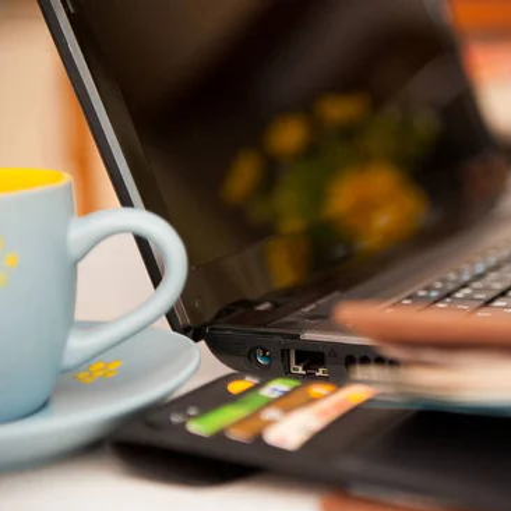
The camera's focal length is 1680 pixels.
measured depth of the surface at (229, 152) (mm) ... 665
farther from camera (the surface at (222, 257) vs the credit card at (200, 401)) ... surface at (222, 257)
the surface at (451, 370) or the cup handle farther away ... cup handle
